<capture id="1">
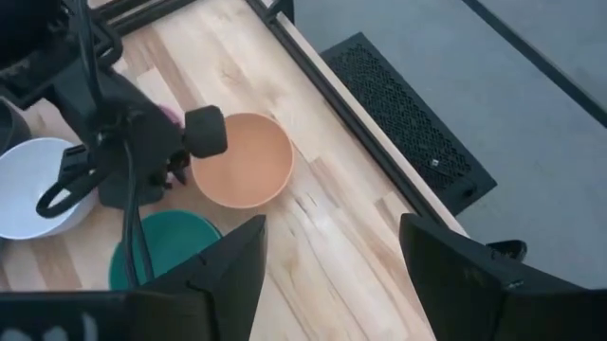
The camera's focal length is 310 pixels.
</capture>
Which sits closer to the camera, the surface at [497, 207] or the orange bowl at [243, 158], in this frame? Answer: The orange bowl at [243, 158]
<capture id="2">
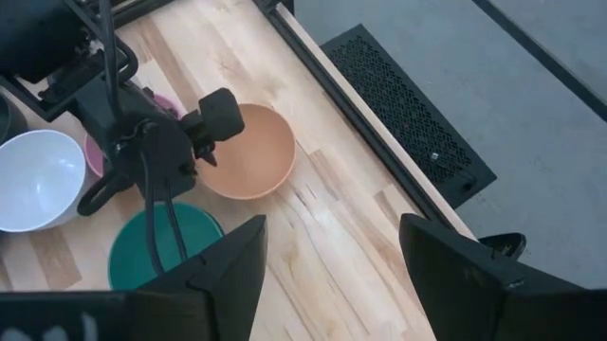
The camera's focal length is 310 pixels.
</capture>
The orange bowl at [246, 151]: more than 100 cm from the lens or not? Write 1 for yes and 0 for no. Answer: 0
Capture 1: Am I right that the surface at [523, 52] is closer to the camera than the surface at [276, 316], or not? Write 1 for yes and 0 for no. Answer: 0
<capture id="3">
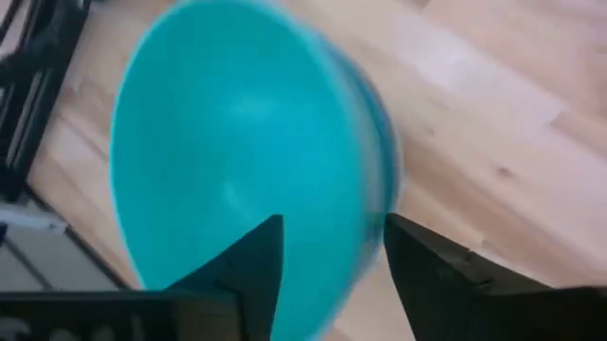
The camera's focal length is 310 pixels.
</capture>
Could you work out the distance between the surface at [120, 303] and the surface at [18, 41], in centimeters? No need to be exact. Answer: 59 cm
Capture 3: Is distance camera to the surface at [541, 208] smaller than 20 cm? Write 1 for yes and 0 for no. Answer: 0
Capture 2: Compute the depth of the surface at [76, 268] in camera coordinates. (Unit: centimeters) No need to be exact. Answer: 46 cm
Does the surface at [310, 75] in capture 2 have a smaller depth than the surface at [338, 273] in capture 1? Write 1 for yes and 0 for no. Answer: 0
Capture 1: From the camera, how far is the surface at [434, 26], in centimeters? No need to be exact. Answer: 174 cm
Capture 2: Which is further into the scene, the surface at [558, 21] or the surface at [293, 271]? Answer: The surface at [558, 21]
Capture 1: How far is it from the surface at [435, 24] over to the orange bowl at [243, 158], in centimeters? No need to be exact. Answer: 170 cm
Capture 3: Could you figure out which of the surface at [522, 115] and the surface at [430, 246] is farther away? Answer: The surface at [522, 115]
